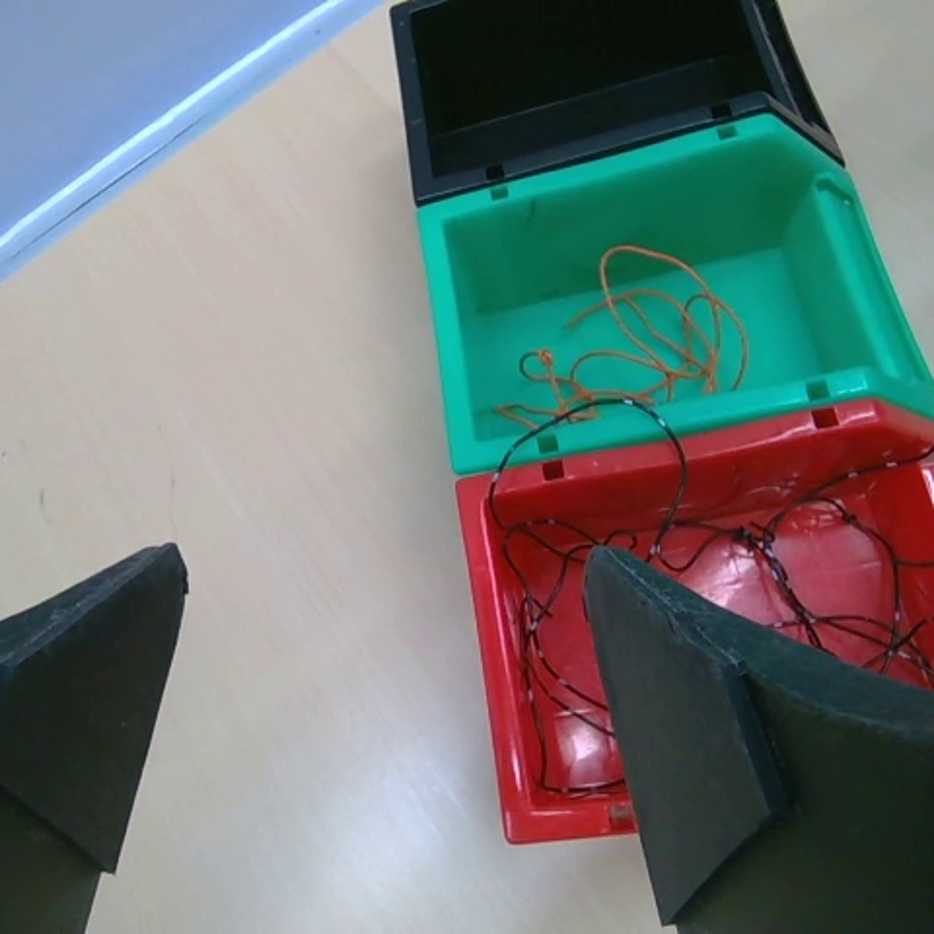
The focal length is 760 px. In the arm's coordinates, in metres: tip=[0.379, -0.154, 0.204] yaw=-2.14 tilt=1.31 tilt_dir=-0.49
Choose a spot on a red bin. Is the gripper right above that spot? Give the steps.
Red bin: at (489, 643)
Where the gripper would land: (483, 655)
Error right in the image ≈ 0.002 m
Error up in the image ≈ 0.004 m
Image right, in the arm's axes = (cos(yaw), sin(yaw)) = (cos(-2.14), sin(-2.14)) = (-0.539, -0.842)
Image up, in the arm's axes = (-sin(yaw), cos(yaw)) = (0.842, -0.539)
Move = error right · image right + error up · image up = 0.002 · (-0.539, -0.842) + 0.004 · (0.842, -0.539) = (0.002, -0.004) m
Target = tip + move = (0.379, -0.154) + (0.002, -0.004) = (0.381, -0.158) m
Distance to move = √(0.002² + (-0.004)²) = 0.004 m
Lined up (within 0.02 m)? 0.004 < 0.02, so yes
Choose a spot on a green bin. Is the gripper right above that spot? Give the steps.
Green bin: at (456, 331)
Where the gripper would land: (483, 655)
Error right in the image ≈ -0.004 m
Error up in the image ≈ 0.119 m
Image right, in the arm's axes = (cos(yaw), sin(yaw)) = (cos(-2.14), sin(-2.14)) = (-0.539, -0.842)
Image up, in the arm's axes = (-sin(yaw), cos(yaw)) = (0.842, -0.539)
Move = error right · image right + error up · image up = -0.004 · (-0.539, -0.842) + 0.119 · (0.842, -0.539) = (0.102, -0.061) m
Target = tip + move = (0.379, -0.154) + (0.102, -0.061) = (0.481, -0.215) m
Distance to move = √(0.102² + (-0.061)²) = 0.119 m
Lined up (within 0.02 m)? 0.119 ≥ 0.02, so no
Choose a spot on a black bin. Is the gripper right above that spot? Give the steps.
Black bin: at (602, 80)
Where the gripper would land: (483, 655)
Error right in the image ≈ 0.066 m
Error up in the image ≈ 0.299 m
Image right, in the arm's axes = (cos(yaw), sin(yaw)) = (cos(-2.14), sin(-2.14)) = (-0.539, -0.842)
Image up, in the arm's axes = (-sin(yaw), cos(yaw)) = (0.842, -0.539)
Move = error right · image right + error up · image up = 0.066 · (-0.539, -0.842) + 0.299 · (0.842, -0.539) = (0.216, -0.217) m
Target = tip + move = (0.379, -0.154) + (0.216, -0.217) = (0.595, -0.371) m
Distance to move = √(0.216² + (-0.217)²) = 0.306 m
Lined up (within 0.02 m)? 0.306 ≥ 0.02, so no
